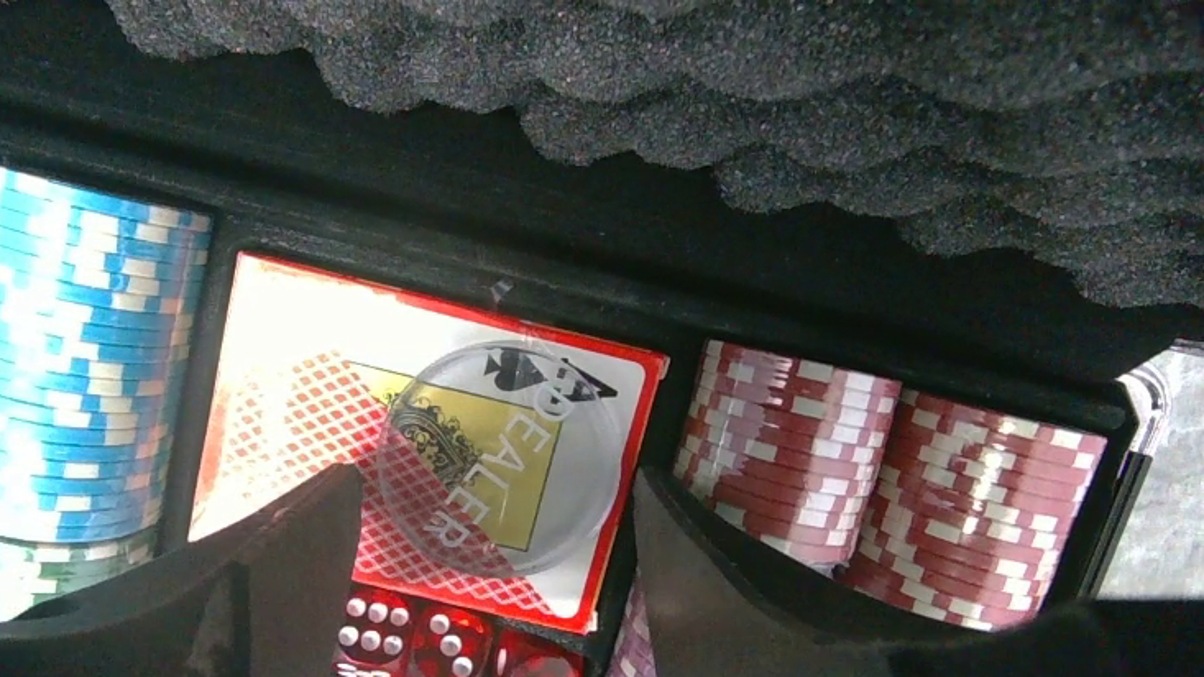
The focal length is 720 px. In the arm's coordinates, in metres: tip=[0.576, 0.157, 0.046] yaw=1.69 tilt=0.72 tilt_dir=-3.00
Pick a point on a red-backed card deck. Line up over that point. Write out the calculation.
Red-backed card deck: pixel (330, 337)
Spot straight below the gripper: (494, 475)
Offset right in the image ≈ -0.034 m
Offset up in the image ≈ 0.029 m
Image right, in the arm's axes = (cos(yaw), sin(yaw)) = (cos(1.69), sin(1.69)) = (-0.119, 0.993)
Image up, in the arm's axes = (-sin(yaw), cos(yaw)) = (-0.993, -0.119)
Move = offset right × image right + offset up × image up = -0.034 × (-0.119, 0.993) + 0.029 × (-0.993, -0.119) = (-0.025, -0.037) m
Target = tip + move = (0.576, 0.157) + (-0.025, -0.037) = (0.551, 0.120) m
Length of the move = √((-0.025)² + (-0.037)²) = 0.045 m
Lined up before moving (within 0.02 m)? 0.045 ≥ 0.02, so no
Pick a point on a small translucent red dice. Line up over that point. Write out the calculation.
Small translucent red dice: pixel (539, 669)
Spot straight below the gripper: (494, 475)
Offset right in the image ≈ 0.011 m
Offset up in the image ≈ -0.047 m
Image right, in the arm's axes = (cos(yaw), sin(yaw)) = (cos(1.69), sin(1.69)) = (-0.119, 0.993)
Image up, in the arm's axes = (-sin(yaw), cos(yaw)) = (-0.993, -0.119)
Move = offset right × image right + offset up × image up = 0.011 × (-0.119, 0.993) + (-0.047) × (-0.993, -0.119) = (0.045, 0.017) m
Target = tip + move = (0.576, 0.157) + (0.045, 0.017) = (0.621, 0.174) m
Length of the move = √(0.045² + 0.017²) = 0.048 m
Lined up before moving (within 0.02 m)? 0.048 ≥ 0.02, so no
